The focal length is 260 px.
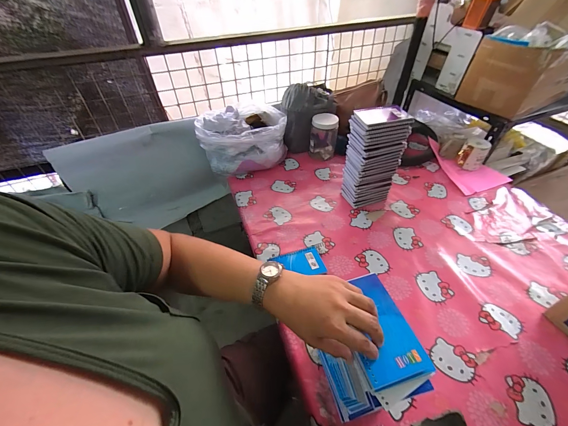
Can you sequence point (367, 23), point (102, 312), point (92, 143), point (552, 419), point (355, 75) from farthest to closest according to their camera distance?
point (355, 75) → point (367, 23) → point (92, 143) → point (552, 419) → point (102, 312)

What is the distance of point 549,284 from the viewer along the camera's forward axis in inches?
25.32

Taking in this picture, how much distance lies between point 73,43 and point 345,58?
3.106 ft

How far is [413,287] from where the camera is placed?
646mm

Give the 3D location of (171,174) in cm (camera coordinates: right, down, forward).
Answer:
(-45.4, -15.7, 105.7)

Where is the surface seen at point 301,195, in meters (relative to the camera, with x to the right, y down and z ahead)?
(0.060, -0.062, 0.898)

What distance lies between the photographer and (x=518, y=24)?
0.85m

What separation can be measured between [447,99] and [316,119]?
22.71 inches

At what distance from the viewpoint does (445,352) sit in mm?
540

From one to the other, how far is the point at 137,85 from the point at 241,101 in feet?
1.16

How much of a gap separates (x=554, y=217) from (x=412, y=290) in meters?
0.55

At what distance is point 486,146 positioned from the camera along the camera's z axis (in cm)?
92.2

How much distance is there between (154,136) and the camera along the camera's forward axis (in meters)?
0.95

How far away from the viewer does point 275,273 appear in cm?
32.8

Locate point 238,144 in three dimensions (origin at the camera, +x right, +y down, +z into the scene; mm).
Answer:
(-155, -232, 889)

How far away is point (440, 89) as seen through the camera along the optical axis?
43.24 inches

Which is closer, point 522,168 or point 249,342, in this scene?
point 249,342

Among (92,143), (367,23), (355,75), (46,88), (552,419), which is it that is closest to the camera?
(552,419)

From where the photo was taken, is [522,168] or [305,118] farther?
[522,168]

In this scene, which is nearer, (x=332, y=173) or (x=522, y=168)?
(x=332, y=173)

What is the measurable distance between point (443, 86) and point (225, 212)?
42.70 inches

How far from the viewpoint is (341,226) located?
2.603ft

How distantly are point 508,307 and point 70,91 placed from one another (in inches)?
52.15
